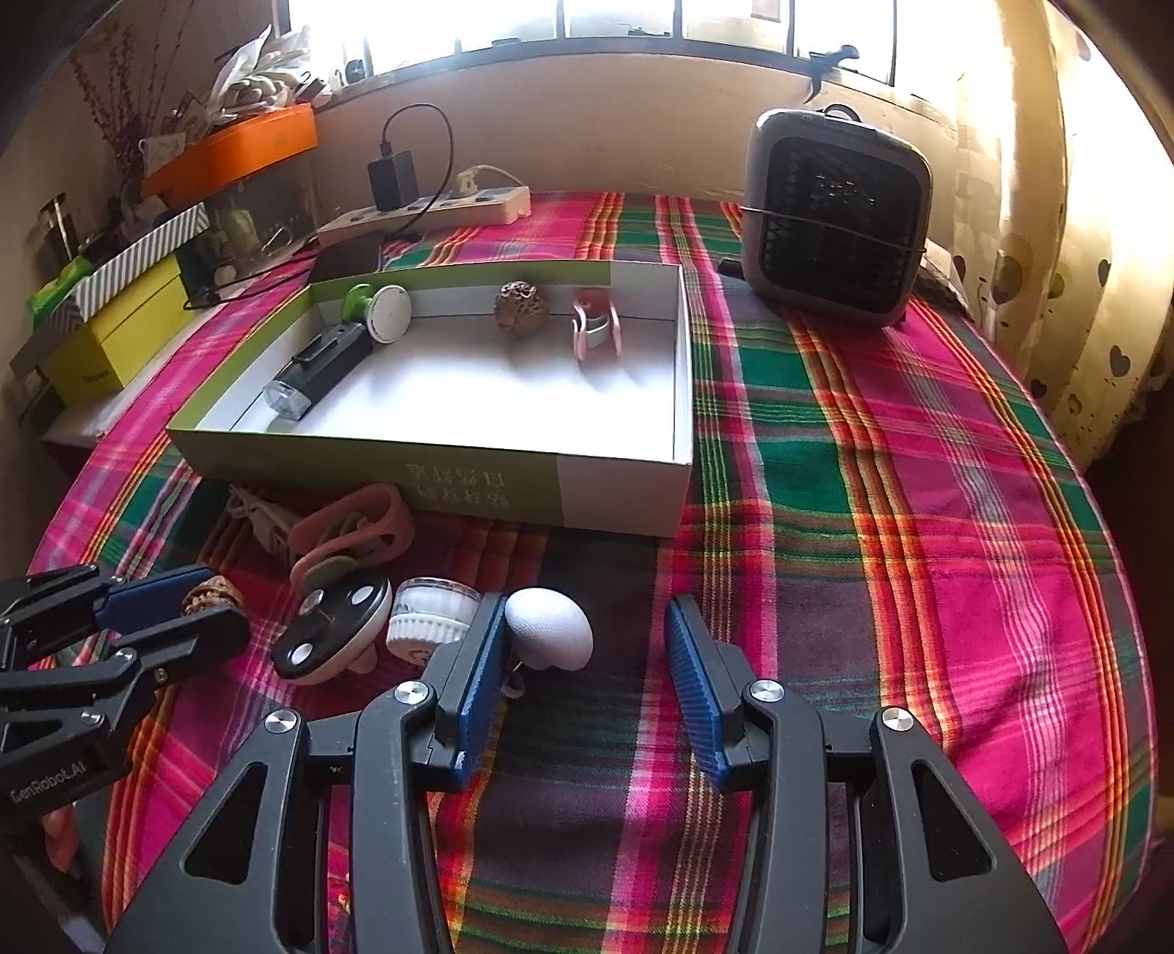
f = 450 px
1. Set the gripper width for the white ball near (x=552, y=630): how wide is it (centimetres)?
2.0 cm.
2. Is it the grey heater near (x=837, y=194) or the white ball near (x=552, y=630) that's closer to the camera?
The white ball.
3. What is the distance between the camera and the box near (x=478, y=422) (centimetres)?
18.9 cm.
